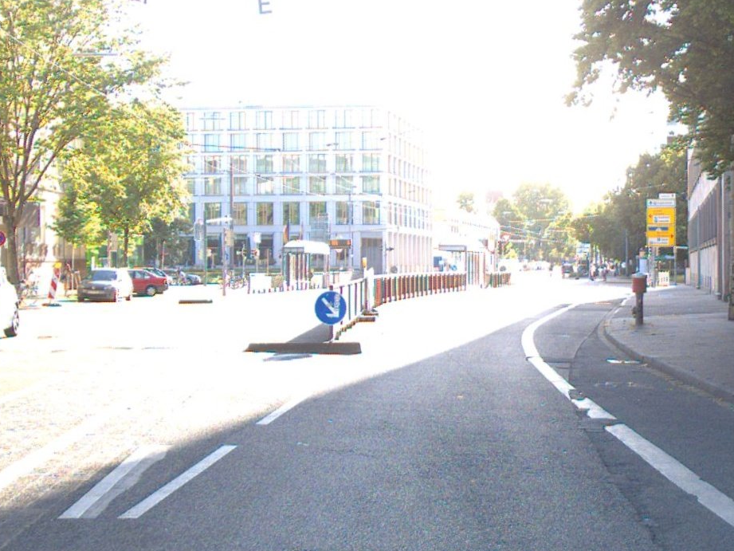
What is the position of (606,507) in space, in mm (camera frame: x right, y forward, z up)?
(1596, 8505, -1479)

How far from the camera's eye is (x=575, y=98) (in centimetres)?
2637

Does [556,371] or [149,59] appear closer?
[556,371]

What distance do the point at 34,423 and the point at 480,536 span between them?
21.3 ft

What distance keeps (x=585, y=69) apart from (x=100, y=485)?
66.7 ft

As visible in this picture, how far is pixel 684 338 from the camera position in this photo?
84.0ft

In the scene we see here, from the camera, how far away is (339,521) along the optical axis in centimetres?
788

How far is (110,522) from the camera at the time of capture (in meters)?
7.90

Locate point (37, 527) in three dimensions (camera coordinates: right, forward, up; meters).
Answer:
(-1.87, 7.57, -1.37)

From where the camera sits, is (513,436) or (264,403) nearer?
(513,436)

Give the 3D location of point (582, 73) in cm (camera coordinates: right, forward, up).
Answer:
(470, 2766, 418)

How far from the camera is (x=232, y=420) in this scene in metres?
12.8

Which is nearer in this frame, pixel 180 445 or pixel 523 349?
pixel 180 445

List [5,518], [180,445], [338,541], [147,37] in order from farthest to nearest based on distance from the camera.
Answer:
[147,37]
[180,445]
[5,518]
[338,541]

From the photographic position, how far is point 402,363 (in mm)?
20777

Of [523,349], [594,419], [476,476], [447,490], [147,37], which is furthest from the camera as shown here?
[147,37]

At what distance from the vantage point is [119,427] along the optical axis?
40.8 feet

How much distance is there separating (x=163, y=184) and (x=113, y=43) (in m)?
25.4

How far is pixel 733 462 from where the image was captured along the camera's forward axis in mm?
10461

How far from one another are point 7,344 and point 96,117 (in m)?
26.7

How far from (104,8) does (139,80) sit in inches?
115

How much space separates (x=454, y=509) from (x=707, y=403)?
787 centimetres

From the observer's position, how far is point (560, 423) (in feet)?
43.2
